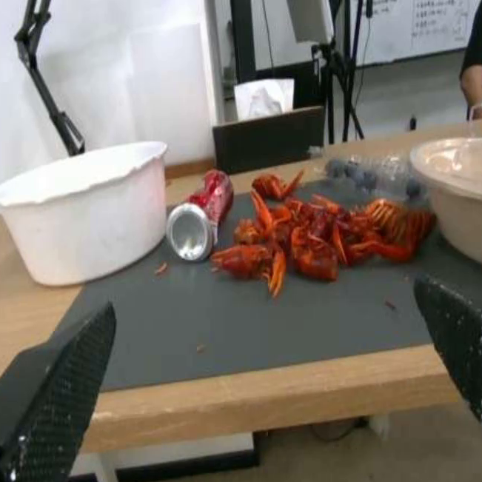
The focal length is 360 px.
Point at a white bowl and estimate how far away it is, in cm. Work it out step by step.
Pixel: (85, 215)
Edges: (13, 237), (164, 194)
Size in pixels = sqrt((164 - 13)**2 + (237 - 194)**2) = 157 px
Actual size ~ 18.5 cm
Distance = focal length * actual size / size in pixels = 360 * 18.5 / 157 = 42.4 cm
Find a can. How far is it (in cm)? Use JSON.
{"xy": [196, 218], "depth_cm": 41.4}
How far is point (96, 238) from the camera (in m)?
0.417
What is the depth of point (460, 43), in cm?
235.7
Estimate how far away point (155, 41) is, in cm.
73.4
